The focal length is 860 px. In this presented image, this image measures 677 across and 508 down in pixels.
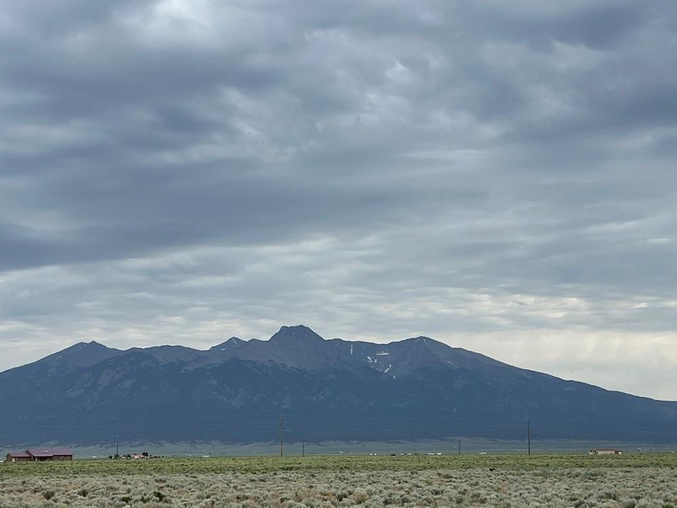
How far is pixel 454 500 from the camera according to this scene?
33.1 meters

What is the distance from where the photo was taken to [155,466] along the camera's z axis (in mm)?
76719

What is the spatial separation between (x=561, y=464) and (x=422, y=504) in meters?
51.3

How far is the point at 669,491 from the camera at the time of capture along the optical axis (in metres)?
38.3

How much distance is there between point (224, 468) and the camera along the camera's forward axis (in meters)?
70.1

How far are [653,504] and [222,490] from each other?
1932cm

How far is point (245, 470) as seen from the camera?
2627 inches

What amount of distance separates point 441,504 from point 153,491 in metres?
14.4

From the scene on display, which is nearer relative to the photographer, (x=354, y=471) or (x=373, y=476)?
(x=373, y=476)

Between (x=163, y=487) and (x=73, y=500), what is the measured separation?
8.98m

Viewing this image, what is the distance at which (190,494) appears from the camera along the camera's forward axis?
36.7 meters

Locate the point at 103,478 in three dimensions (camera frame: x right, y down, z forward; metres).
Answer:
(-15.67, 15.00, 55.90)

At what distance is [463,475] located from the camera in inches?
2194

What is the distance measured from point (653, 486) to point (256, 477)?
2372 cm

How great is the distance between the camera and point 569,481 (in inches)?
1888

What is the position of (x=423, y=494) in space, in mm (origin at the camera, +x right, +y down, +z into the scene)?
(3563, 10147, 35783)

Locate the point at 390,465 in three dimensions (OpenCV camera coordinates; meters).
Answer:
(4.71, 19.16, 76.89)

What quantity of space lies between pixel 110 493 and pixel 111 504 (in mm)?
7532

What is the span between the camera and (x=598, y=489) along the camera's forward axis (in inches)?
1560
